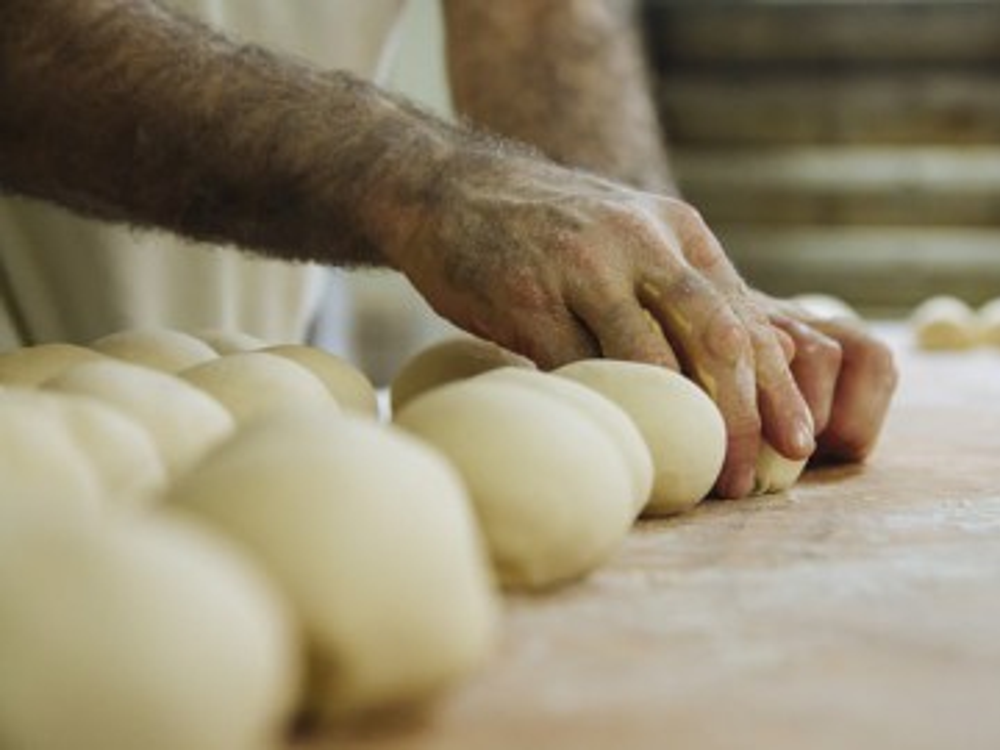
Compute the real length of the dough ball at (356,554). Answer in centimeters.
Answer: 9.0 centimetres
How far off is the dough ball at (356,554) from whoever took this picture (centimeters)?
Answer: 66.5 centimetres
